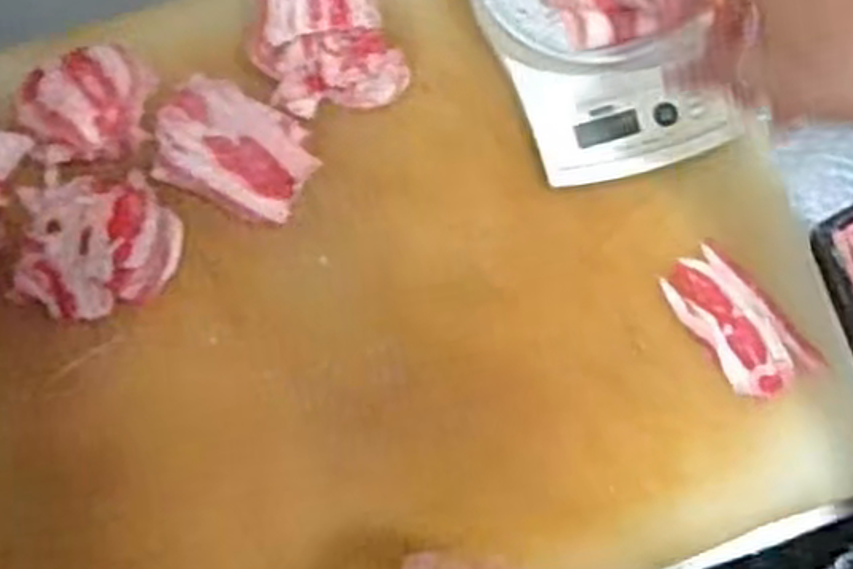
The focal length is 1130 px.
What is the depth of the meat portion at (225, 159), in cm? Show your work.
Edges: (155, 111), (312, 177)
Physical size ≈ 9.6 cm
Size in the image = √((312 - 155)² + (177 - 111)²) = 170 px
Distance from the camera = focal length · physical size / size in the image = 1130 · 9.6 / 170 = 63.8 cm
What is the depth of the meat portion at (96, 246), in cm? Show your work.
Edges: (17, 247), (184, 246)
Physical size ≈ 9.1 cm
Size in the image = √((184 - 17)² + (247 - 246)²) = 167 px
Distance from the camera = focal length · physical size / size in the image = 1130 · 9.1 / 167 = 61.6 cm
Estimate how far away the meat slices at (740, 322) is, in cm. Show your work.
Edges: (676, 260), (790, 388)
Physical size ≈ 9.7 cm
Size in the image = √((790 - 676)² + (388 - 260)²) = 171 px
Distance from the camera = focal length · physical size / size in the image = 1130 · 9.7 / 171 = 64.1 cm
